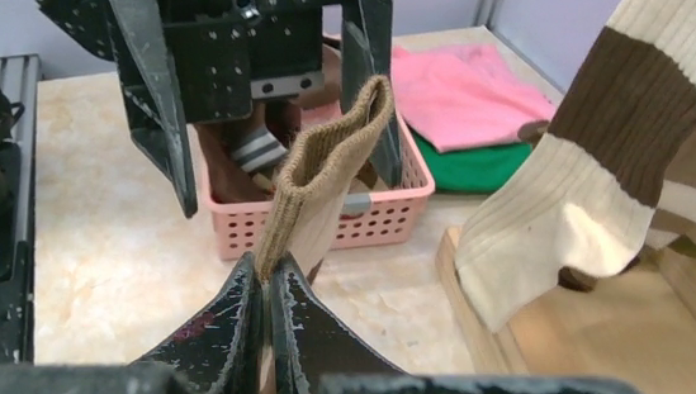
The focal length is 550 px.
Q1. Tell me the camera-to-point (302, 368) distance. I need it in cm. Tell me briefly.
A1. Point (302, 368) sits 7.4 cm from the camera.

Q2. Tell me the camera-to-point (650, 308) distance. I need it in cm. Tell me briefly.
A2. Point (650, 308) sits 54.3 cm from the camera.

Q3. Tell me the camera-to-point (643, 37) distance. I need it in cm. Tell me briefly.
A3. Point (643, 37) sits 27.2 cm from the camera.

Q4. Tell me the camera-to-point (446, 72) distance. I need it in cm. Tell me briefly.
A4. Point (446, 72) sits 71.7 cm from the camera.

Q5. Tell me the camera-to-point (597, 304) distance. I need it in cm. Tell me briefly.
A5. Point (597, 304) sits 53.9 cm from the camera.

